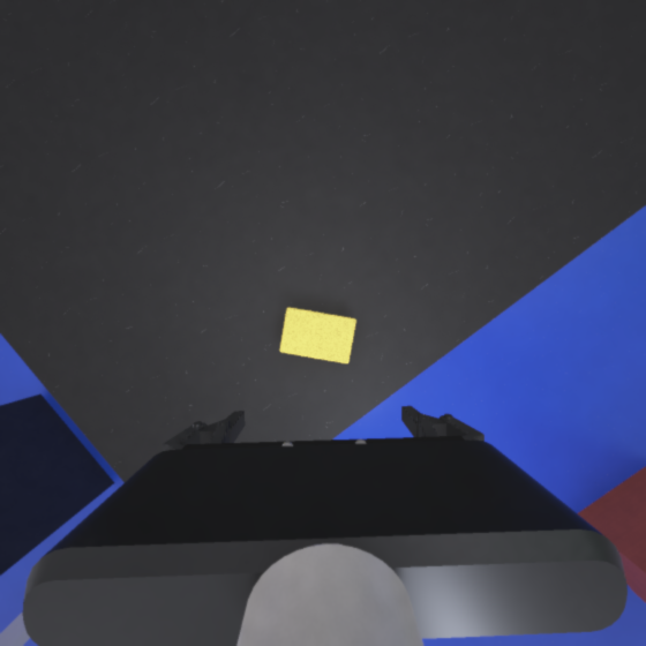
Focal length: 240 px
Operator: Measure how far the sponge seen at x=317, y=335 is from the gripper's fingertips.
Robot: 21.8cm
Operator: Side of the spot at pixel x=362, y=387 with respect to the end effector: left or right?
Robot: right
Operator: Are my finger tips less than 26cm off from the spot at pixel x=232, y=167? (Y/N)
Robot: N
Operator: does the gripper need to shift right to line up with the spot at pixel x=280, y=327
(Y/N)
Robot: N
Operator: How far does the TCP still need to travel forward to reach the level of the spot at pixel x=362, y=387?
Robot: 23.8cm
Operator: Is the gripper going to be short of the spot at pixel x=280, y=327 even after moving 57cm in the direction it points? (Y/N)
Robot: N
